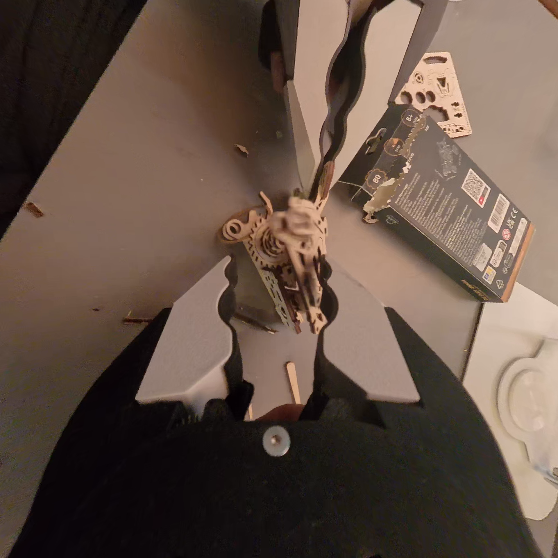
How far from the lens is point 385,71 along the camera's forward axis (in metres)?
0.129

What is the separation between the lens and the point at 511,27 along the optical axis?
281 millimetres

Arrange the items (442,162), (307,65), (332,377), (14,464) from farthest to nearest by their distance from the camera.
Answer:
(442,162) > (14,464) > (307,65) > (332,377)

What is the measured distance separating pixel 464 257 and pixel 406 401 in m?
0.209

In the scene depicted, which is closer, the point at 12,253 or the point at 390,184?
the point at 12,253

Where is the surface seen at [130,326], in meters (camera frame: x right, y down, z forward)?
(-0.104, 0.033, 0.163)

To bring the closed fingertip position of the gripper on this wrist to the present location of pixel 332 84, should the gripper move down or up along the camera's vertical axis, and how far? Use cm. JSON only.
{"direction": "up", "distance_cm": 12.1}

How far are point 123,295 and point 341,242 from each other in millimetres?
177

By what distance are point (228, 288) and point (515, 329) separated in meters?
0.321

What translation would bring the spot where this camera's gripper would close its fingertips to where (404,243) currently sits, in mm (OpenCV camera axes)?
(121, -19, 75)

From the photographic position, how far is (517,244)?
0.232 metres

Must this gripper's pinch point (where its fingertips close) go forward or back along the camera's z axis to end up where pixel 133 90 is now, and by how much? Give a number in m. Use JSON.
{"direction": "forward", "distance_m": 0.020}

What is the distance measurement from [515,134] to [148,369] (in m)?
0.424

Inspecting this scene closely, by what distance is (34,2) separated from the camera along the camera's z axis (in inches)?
6.15

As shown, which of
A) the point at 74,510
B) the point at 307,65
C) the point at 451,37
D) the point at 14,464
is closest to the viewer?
the point at 74,510

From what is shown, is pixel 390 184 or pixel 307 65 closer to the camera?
pixel 307 65

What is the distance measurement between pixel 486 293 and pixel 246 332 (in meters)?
0.234

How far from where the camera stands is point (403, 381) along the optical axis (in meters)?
0.066

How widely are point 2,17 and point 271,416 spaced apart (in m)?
0.324

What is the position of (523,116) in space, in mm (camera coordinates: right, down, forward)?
(292, -194, 279)

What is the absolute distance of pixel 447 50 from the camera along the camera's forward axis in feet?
0.832

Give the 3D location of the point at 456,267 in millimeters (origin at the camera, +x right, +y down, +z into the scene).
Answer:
(164, -11, 217)

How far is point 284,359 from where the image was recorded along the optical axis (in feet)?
0.626

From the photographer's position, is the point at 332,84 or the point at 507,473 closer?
the point at 507,473

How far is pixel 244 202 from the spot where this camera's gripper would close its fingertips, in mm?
66

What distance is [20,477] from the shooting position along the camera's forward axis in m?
0.144

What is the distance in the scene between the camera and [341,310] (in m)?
0.091
